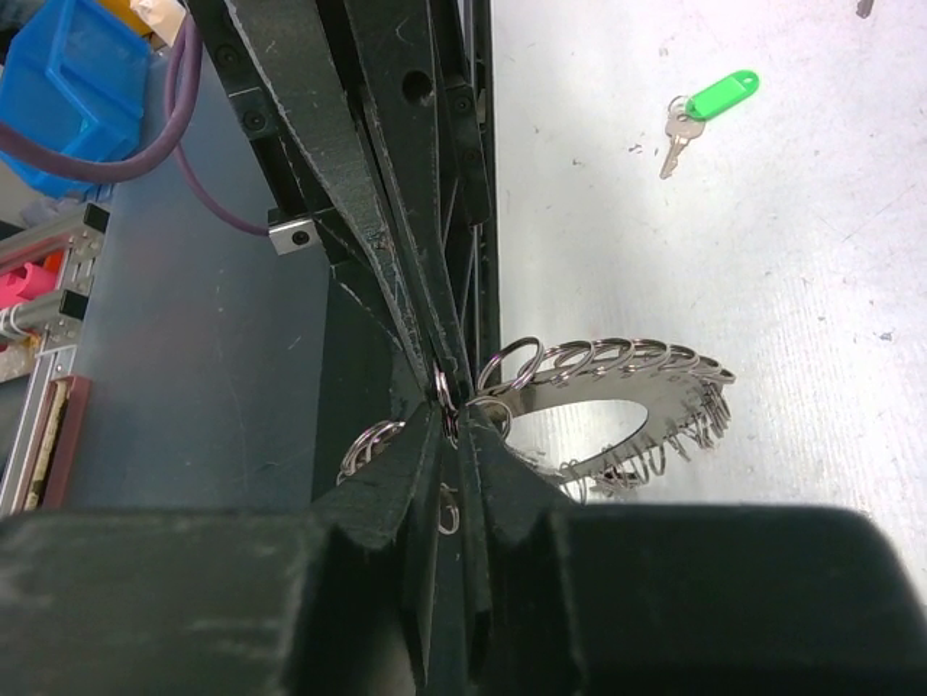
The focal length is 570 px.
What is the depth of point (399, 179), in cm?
14.4
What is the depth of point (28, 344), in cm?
72.2
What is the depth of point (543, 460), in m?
0.363
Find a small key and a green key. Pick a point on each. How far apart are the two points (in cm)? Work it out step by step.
Small key: at (684, 129), depth: about 39.1 cm
Green key: at (742, 83), depth: about 37.9 cm
Gap across the image: about 4.4 cm
Depth gap = 39.1 - 37.9 = 1.2 cm
Total distance = sqrt(gap across the image^2 + depth gap^2) = sqrt(4.4^2 + 1.2^2) = 4.6 cm
